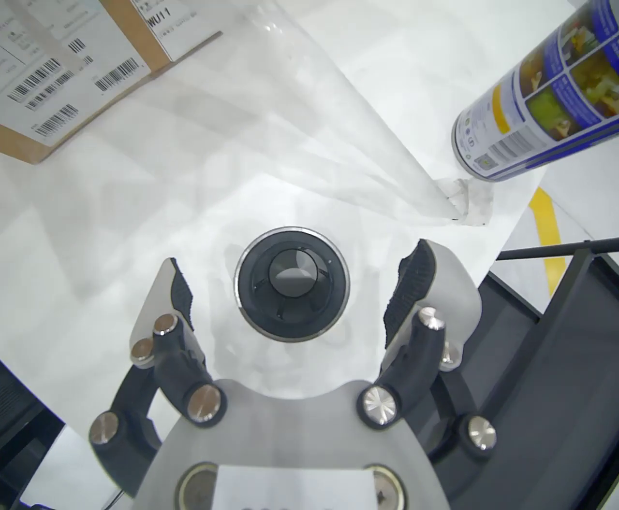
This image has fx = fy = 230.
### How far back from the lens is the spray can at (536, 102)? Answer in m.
0.101 metres

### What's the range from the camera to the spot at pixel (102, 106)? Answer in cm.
16.9 centimetres

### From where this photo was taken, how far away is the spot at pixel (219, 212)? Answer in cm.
17.5 centimetres

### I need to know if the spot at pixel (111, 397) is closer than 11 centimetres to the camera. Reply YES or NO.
NO

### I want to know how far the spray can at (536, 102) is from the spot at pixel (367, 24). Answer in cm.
15.4 centimetres

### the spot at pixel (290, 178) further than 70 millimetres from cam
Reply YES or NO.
YES

